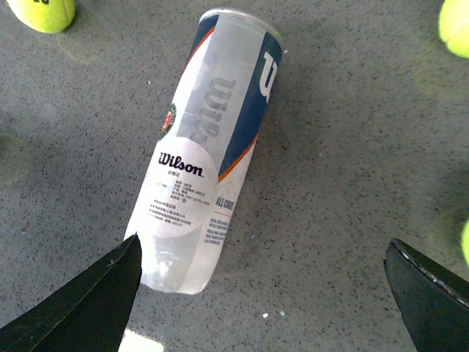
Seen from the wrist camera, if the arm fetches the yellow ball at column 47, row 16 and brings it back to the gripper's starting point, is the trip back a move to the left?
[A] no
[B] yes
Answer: A
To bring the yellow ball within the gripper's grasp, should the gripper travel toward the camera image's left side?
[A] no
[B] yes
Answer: B
